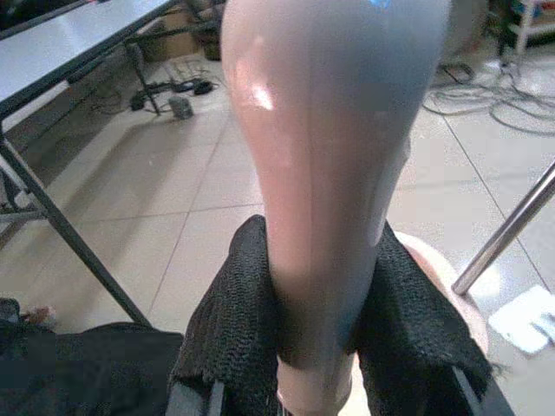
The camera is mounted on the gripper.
Q1. distance camera the spot at pixel <5, 304>
(a) 93.4 centimeters (b) 46.8 centimeters
A1. (a) 93.4 centimeters

Q2. Compute the norm of the vector from the spot at pixel <467, 296> to the spot at pixel <336, 294>.
(a) 16.3 centimeters (b) 43.5 centimeters (c) 26.6 centimeters (d) 71.3 centimeters
A2. (b) 43.5 centimeters

Q3. Please give distance of the spot at pixel <520, 266> from the spot at pixel <367, 91>.
(a) 238.7 centimeters (b) 68.2 centimeters (c) 103.5 centimeters (d) 157.2 centimeters
A3. (c) 103.5 centimeters

Q4. Given 50 centimeters, is the spot at pixel <520, 266> nearer the camera than that?
(a) Yes (b) No
A4. (b) No

Q5. From where this photo was taken, how far away is the spot at pixel <467, 296>?
(a) 83.9 centimeters (b) 164.2 centimeters (c) 42.9 centimeters (d) 321.5 centimeters
A5. (c) 42.9 centimeters

Q6. Work out how far the spot at pixel <312, 104> is from the spot at pixel <5, 304>.
(a) 117.3 centimeters (b) 234.7 centimeters
A6. (a) 117.3 centimeters

